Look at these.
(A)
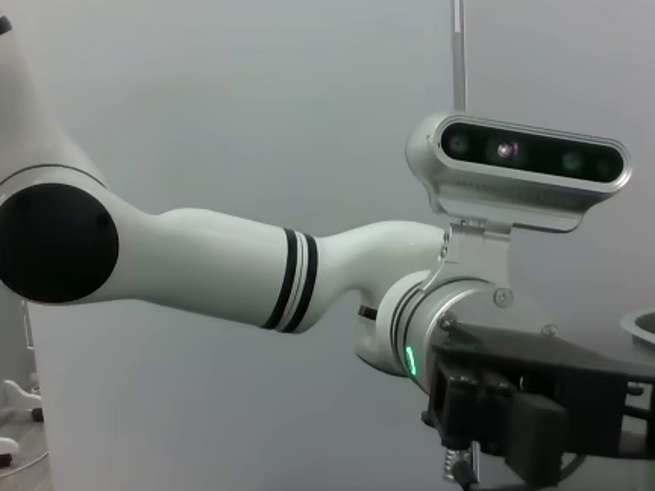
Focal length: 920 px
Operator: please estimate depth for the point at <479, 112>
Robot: ~0.714 m
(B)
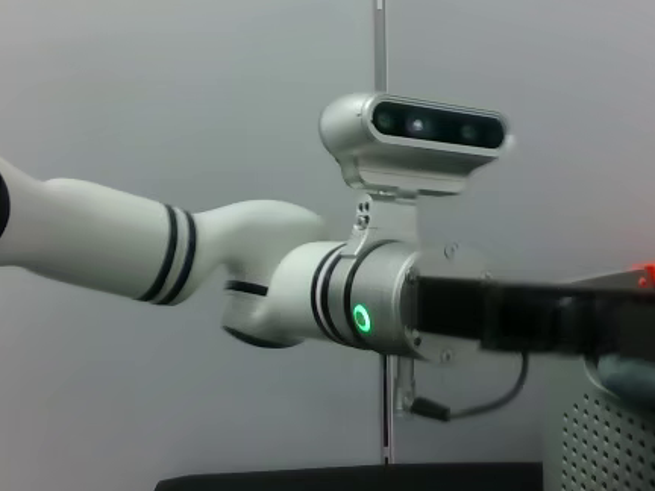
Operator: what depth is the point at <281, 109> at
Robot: ~0.718 m
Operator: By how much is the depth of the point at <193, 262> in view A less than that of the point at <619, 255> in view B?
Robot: 0.290 m
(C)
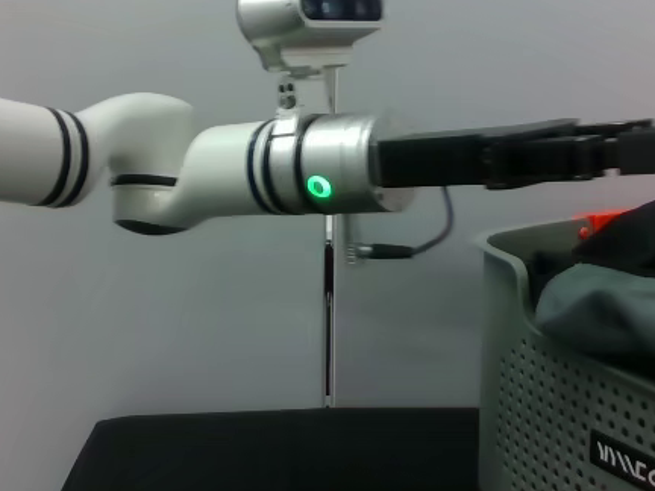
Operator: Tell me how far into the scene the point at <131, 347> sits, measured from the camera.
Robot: ~0.772 m
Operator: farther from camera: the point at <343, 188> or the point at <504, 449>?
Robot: The point at <504, 449>
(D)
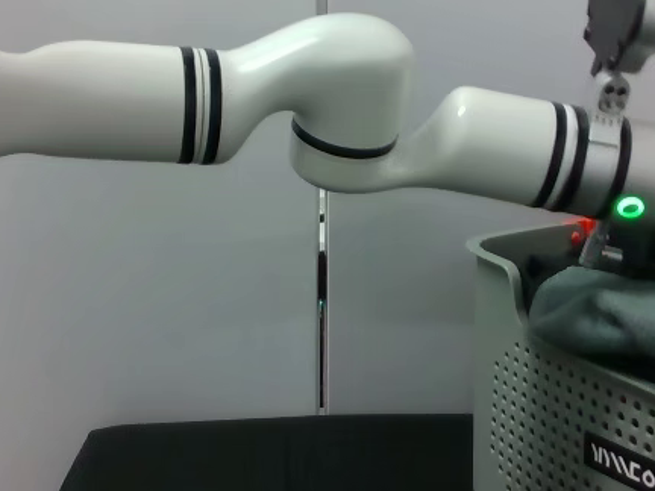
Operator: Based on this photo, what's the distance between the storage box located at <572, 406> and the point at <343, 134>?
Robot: ~0.220 m
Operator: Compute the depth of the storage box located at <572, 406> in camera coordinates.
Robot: ~0.535 m
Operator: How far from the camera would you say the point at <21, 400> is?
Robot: ~0.780 m
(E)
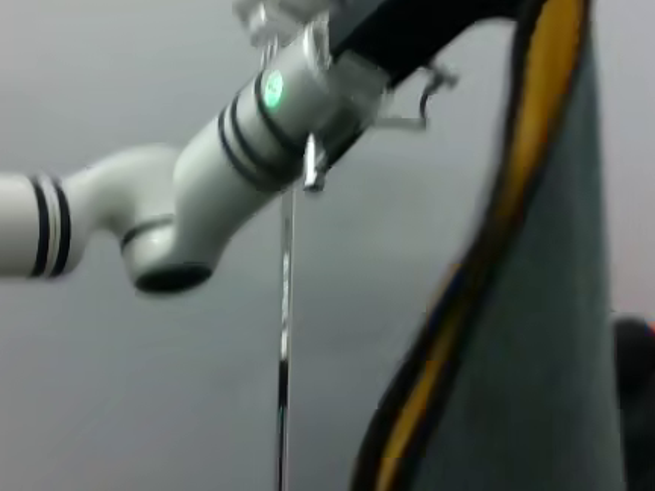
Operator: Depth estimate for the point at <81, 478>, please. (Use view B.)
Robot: ~0.798 m
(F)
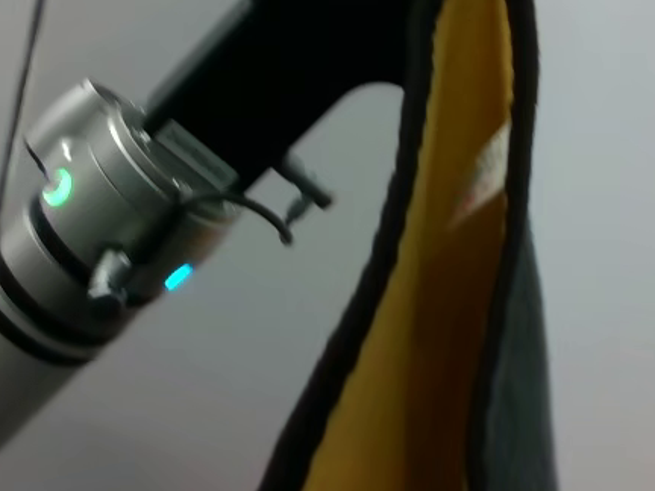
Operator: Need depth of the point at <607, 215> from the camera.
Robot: ~0.706 m
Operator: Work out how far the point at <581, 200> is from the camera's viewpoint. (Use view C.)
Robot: ~0.750 m
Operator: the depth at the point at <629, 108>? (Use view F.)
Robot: ~0.715 m
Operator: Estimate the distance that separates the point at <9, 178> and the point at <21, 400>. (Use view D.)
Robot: ~0.191 m
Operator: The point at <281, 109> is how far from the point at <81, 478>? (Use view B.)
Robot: ~0.362 m
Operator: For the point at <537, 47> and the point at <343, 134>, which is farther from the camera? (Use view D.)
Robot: The point at <537, 47>
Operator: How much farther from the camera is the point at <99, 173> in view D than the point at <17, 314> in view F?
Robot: 0.380 m
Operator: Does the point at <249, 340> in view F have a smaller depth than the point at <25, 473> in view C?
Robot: Yes
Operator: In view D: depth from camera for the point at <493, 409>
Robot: ~0.612 m
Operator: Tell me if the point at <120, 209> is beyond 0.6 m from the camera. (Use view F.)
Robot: No
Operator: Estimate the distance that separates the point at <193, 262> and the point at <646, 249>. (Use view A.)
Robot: ~0.420 m
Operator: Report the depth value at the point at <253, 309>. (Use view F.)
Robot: ~0.678 m
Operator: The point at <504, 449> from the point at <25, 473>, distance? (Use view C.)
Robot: ~0.428 m
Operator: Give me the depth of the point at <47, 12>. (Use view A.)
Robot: ~0.723 m
